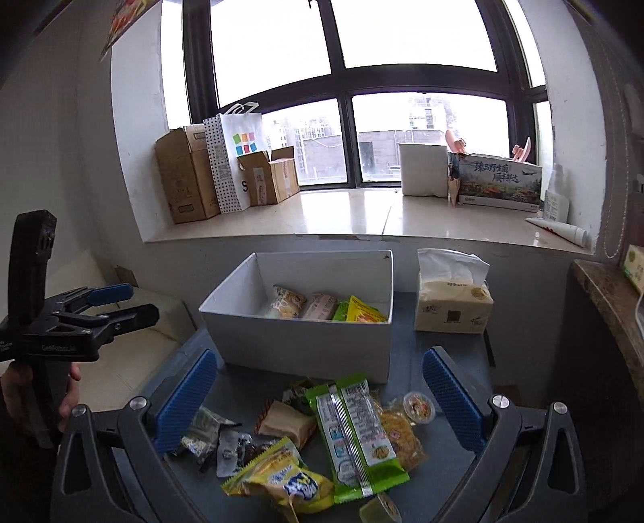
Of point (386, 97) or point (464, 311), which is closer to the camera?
point (464, 311)

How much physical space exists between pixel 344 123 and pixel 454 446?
105.7 cm

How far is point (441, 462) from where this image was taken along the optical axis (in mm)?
208

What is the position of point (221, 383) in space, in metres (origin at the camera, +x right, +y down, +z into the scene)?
(-0.162, 0.176, 0.369)

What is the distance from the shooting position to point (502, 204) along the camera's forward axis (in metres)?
0.586

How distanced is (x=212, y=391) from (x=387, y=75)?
1.118 meters

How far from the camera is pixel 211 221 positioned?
0.846 meters

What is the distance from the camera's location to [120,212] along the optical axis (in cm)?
79.3

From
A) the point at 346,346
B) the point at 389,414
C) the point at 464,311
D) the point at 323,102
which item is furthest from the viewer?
the point at 323,102

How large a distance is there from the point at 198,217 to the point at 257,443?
2.859 ft

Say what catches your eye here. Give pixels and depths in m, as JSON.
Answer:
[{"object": "tissue pack", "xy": [453, 300], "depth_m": 0.358}, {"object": "white box", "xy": [298, 342], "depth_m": 0.325}]

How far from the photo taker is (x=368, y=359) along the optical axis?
31.2cm

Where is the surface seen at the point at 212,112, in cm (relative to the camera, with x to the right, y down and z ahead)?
(-55.6, -87.7, 100.6)

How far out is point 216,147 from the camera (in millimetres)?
776

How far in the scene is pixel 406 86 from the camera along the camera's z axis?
69.0 cm

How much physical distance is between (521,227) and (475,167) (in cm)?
23.7

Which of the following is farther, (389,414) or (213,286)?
(213,286)

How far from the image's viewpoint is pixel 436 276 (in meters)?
0.394
